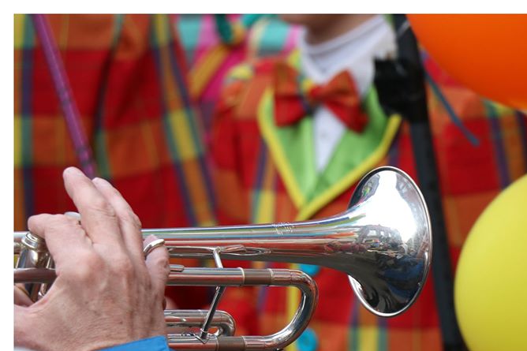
### Please tell me the depth of the orange balloon at (517,52) as seen from the camera.
4.8 feet

### Work out how far the orange balloon at (517,52) is from the silver brass instrument at (326,242).
0.8 feet

### Estimate depth: the silver brass instrument at (326,242).
4.9 feet

